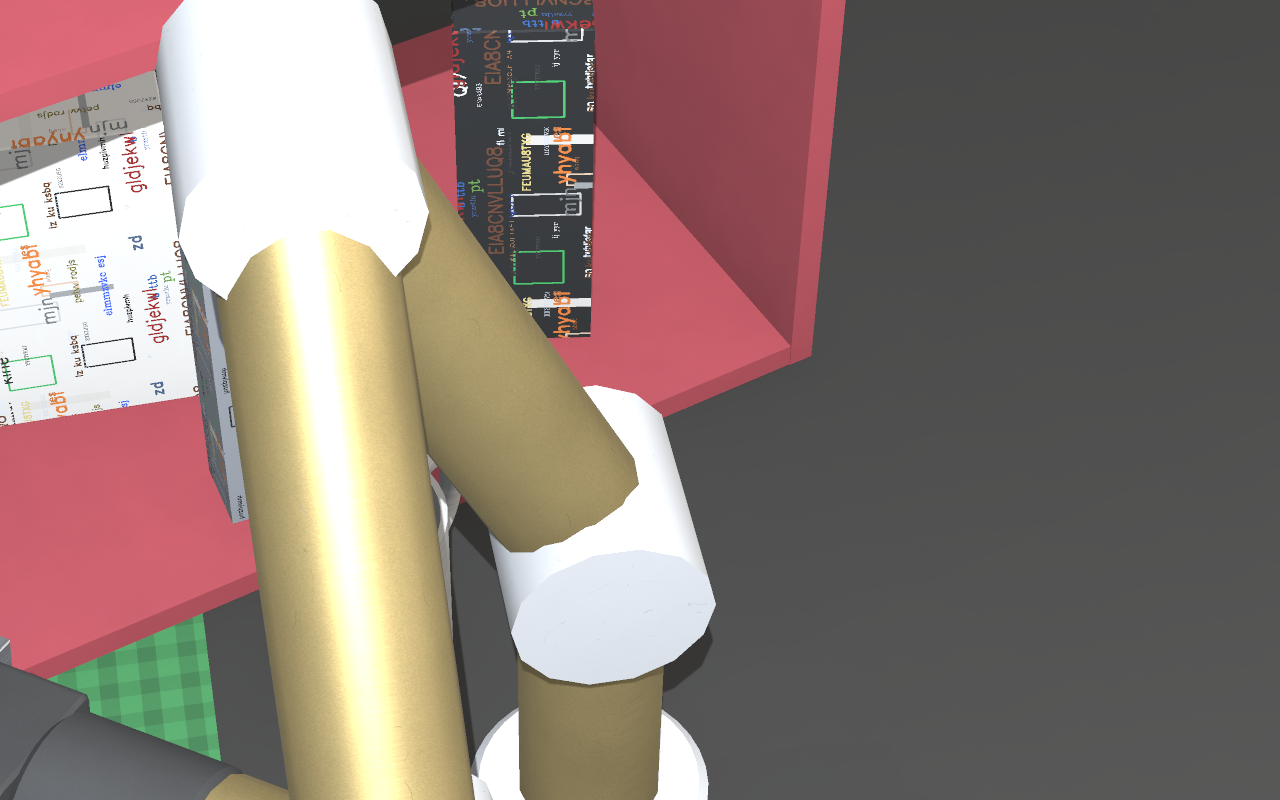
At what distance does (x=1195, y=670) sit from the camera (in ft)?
4.050

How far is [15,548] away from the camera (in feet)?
4.100

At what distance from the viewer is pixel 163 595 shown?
1233mm

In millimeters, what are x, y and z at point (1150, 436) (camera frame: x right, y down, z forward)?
(245, 18, 1332)

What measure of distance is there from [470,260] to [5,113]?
0.674ft

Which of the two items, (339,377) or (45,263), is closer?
(339,377)

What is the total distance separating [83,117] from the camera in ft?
3.929

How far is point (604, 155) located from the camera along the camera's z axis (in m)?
1.442

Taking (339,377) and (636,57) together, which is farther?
(636,57)

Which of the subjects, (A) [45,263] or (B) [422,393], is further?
(A) [45,263]

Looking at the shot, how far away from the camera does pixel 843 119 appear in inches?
58.55

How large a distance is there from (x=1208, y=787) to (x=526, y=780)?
298mm

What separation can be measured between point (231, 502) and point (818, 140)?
312mm

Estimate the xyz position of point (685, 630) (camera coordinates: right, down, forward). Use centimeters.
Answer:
(1.7, 8.5, 101.8)

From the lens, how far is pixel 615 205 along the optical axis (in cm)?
141.6

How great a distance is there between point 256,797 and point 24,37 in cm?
30.5

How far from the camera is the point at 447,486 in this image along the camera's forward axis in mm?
1236
